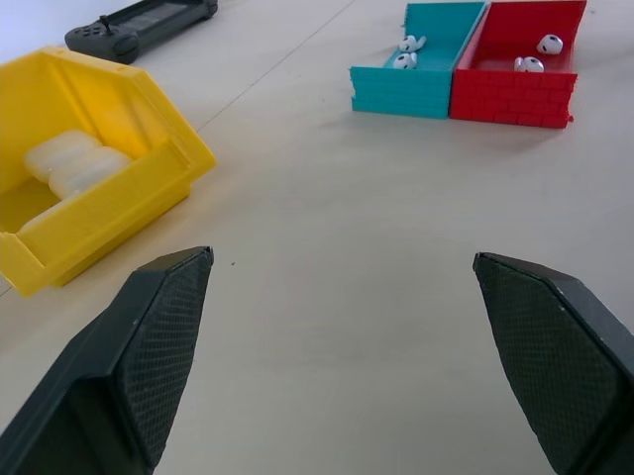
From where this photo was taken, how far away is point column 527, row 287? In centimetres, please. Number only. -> 7.7
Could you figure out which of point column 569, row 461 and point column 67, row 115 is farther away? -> point column 67, row 115
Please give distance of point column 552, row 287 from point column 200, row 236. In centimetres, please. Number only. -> 22.7
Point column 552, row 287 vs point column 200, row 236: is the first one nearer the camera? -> Yep
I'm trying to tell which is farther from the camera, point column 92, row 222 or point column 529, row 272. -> point column 92, row 222
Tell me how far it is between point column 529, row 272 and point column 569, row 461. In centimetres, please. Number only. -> 3.4
